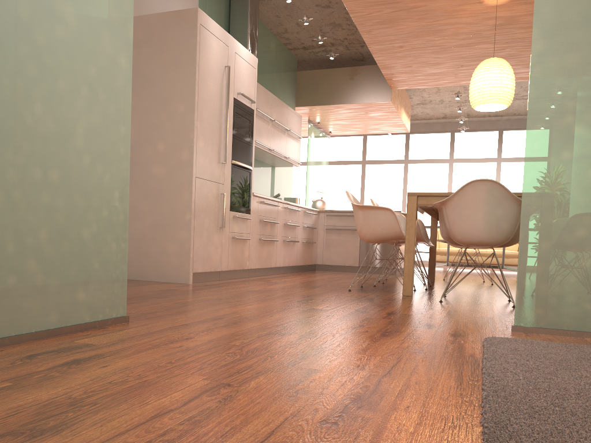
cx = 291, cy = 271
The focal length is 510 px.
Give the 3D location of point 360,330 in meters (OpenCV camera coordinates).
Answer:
(0.30, 0.26, 2.25)

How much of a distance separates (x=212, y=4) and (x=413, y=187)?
7.41 meters

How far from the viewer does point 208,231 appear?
4520 mm

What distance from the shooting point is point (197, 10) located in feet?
13.7

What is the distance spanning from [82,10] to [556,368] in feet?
6.71

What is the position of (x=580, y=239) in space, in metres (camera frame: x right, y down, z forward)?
(1.30, -0.14, 2.30)

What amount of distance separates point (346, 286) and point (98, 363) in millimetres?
3365

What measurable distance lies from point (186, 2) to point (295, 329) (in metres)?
4.45

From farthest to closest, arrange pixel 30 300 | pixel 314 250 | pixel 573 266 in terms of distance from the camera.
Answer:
pixel 314 250 → pixel 573 266 → pixel 30 300

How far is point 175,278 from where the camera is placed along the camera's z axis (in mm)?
4336

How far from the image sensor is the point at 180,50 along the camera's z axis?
13.9 ft

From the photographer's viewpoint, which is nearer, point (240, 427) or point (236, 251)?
point (240, 427)

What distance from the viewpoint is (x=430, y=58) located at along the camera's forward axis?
6.45m

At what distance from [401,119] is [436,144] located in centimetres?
333

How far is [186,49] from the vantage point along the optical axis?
422 cm

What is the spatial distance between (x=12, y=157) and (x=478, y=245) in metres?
2.98

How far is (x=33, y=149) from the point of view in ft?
5.63

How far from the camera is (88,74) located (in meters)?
1.93

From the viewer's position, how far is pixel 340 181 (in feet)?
41.5

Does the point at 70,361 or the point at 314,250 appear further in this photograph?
the point at 314,250

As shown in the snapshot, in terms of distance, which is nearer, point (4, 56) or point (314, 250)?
point (4, 56)

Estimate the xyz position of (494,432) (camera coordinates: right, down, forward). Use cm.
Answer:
(39, 31, 99)

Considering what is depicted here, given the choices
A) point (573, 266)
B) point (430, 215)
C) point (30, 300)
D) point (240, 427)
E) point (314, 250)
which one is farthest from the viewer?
point (314, 250)
